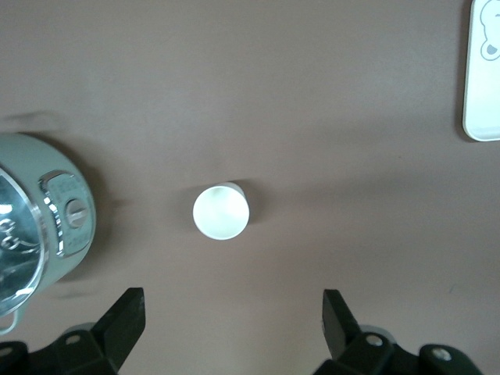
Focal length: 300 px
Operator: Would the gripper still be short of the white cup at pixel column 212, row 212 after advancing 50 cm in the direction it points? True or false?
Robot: false
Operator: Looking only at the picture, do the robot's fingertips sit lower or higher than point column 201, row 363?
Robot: The robot's fingertips are higher in the picture.
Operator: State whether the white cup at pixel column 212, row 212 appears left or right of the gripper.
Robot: The white cup at pixel column 212, row 212? left.
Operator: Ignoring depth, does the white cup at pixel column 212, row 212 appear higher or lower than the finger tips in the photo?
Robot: The white cup at pixel column 212, row 212 is higher in the photo.
